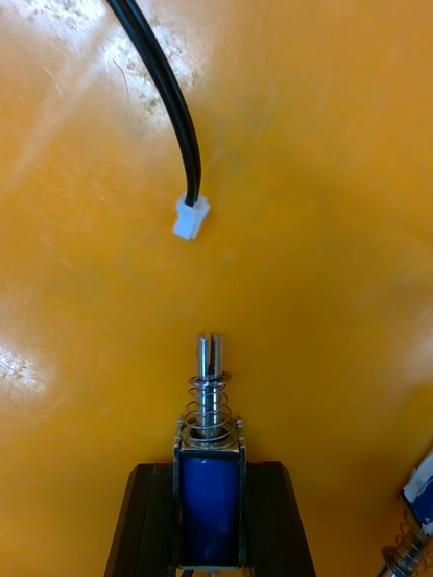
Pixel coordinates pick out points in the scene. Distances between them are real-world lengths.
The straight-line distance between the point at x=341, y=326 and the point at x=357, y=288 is 1 cm.
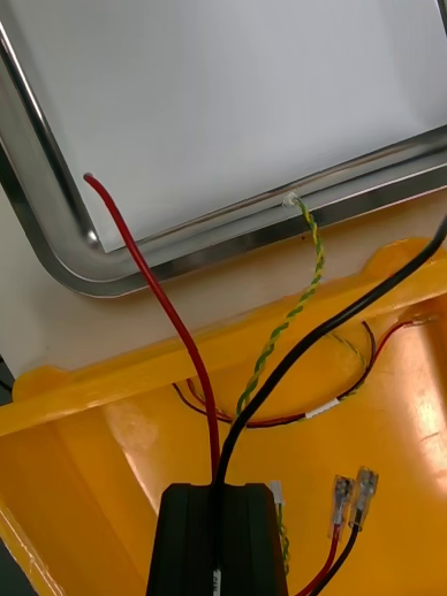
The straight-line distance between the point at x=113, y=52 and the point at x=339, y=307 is 18 cm.
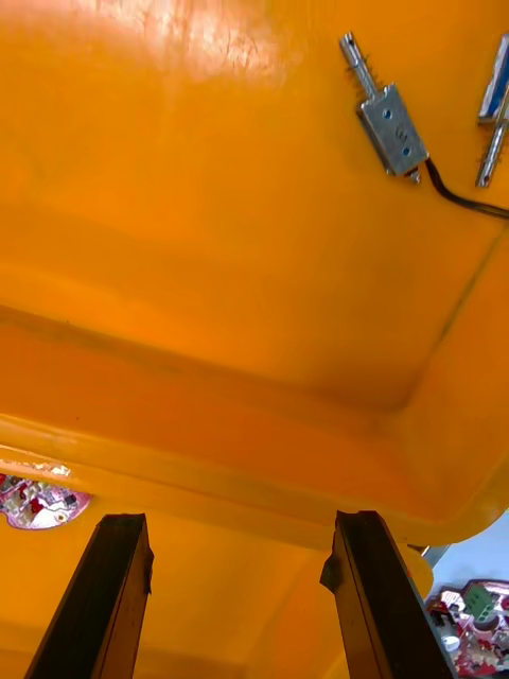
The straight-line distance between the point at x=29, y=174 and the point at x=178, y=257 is 7 cm.
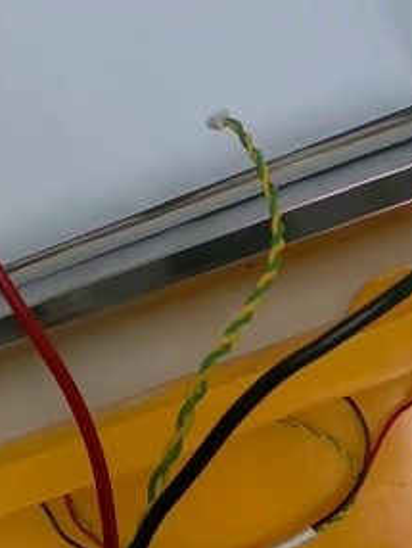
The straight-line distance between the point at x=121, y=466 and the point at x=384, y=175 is 12 cm.
